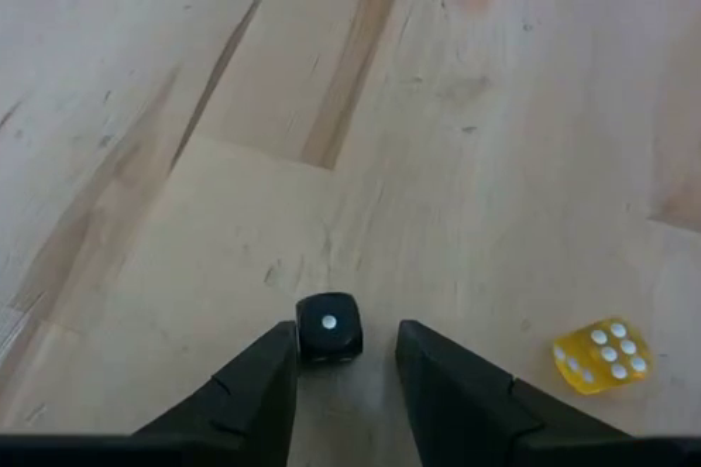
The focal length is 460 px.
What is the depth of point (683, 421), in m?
0.105
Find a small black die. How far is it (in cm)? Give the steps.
Location: (329, 326)
Edges: (326, 294), (332, 361)
Size in the image = √((332 - 326)² + (361 - 294)²) = 67 px
True size ≈ 1.5 cm
Depth = focal length × true size / size in the image = 460 × 1.5 / 67 = 10.3 cm
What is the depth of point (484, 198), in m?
0.126
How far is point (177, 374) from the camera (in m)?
0.109
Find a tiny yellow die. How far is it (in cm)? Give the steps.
Location: (602, 354)
Edges: (592, 323), (611, 386)
Size in the image = √((611 - 592)² + (386 - 323)²) = 66 px
True size ≈ 1.4 cm
Depth = focal length × true size / size in the image = 460 × 1.4 / 66 = 9.8 cm
